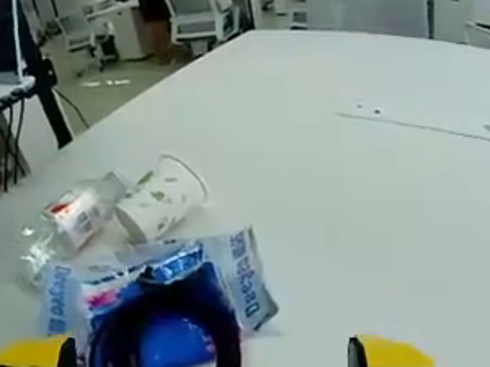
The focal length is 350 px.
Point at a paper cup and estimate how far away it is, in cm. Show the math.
Pixel: (170, 190)
Opposite edges: (129, 239), (191, 169)
Span in pixels = √((191 − 129)² + (239 − 169)²) = 94 px
True span ≈ 9.5 cm
Distance = focal length × true span / span in pixels = 350 × 9.5 / 94 = 35.4 cm
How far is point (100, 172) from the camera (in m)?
0.503
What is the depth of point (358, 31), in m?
1.006
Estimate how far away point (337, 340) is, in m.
0.229
